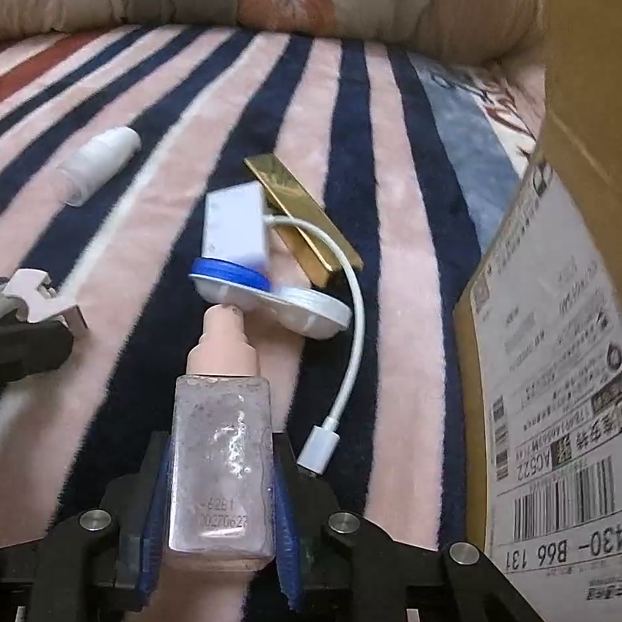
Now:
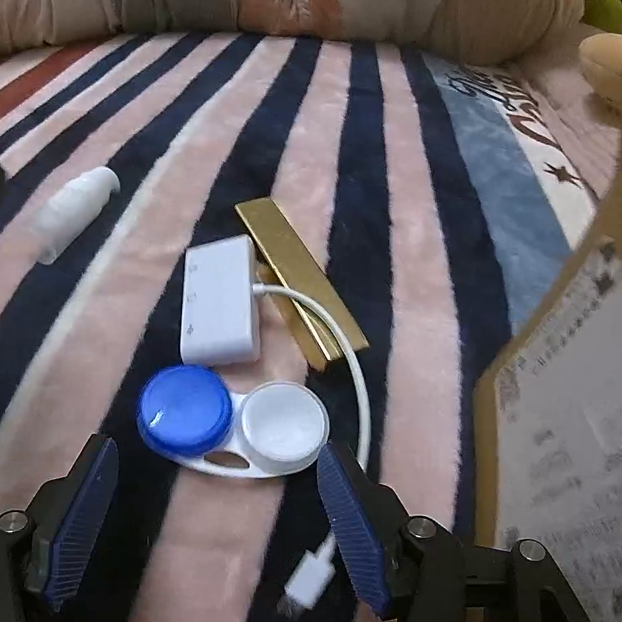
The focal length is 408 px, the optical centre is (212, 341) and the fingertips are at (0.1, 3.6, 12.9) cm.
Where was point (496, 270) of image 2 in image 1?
[469, 223]
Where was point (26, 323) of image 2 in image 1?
[57, 252]
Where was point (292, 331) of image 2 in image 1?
[296, 257]
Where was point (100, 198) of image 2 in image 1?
[124, 153]
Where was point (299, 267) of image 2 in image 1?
[302, 207]
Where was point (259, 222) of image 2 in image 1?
[267, 172]
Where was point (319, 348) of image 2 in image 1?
[321, 264]
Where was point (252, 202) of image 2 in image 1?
[259, 157]
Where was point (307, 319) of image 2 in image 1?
[311, 243]
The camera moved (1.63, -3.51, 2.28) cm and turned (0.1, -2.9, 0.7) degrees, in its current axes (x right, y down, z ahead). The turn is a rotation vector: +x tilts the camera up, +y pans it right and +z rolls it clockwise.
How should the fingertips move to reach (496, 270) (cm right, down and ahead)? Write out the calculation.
Same point in image 1: (469, 223)
Lens distortion: too large to triangulate
Estimated depth ≈ 17.0 cm
Right of the camera ≈ 14.6 cm
Down from the camera ≈ -3.7 cm
From the fingertips = (right, down, depth) − fingertips = (14.6, -3.7, 17.0) − (0.1, 3.6, 12.9) = (14.5, -7.3, 4.1) cm
Between the fingers? no
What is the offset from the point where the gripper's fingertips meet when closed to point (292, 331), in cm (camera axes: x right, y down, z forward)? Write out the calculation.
Same point in image 1: (296, 257)
Lens distortion: small
With the camera's turn undone = (296, 257) rotated by (-0.1, 2.9, -0.7) degrees = (317, 256)
Shift in y = 256 − 331 = -75 px
Pixels from centre = 256 − 341 = -85 px
Depth = (focal length × move down − pixels from centre × move ahead) / shift = (408 × (-3.51) − (-85) × 2.28) / (-75) = (-1432.08 − (-193.8)) / (-75) = -1238.28 / (-75) = 16.5 cm
Right of the camera = (x − centre x) × depth / focal length = (292 − 212) × 16.5 / 408 = 3.2 cm
Down from the camera = (y − centre y) × depth / focal length = (331 − 341) × 16.5 / 408 = -0.4 cm
From the fingertips = (right, down, depth) − fingertips = (3.2, -0.4, 16.5) − (0.1, 3.6, 12.9) = (3.1, -4.0, 3.6) cm
Between the fingers? no
